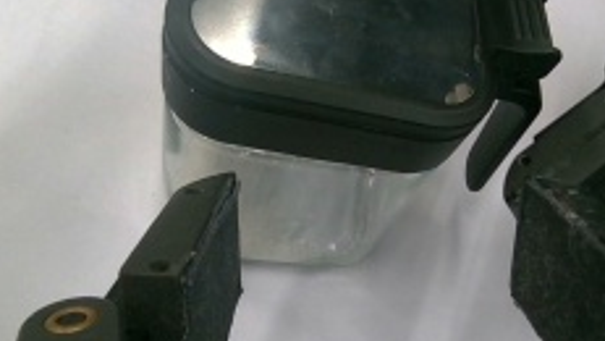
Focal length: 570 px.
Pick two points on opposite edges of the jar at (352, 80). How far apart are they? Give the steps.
True size: about 9.3 cm
Edge pixels: (163, 80), (538, 80)
Size in the image = 538 - 163 = 375 px
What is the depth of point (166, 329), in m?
0.073
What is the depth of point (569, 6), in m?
0.291
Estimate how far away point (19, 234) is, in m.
0.174
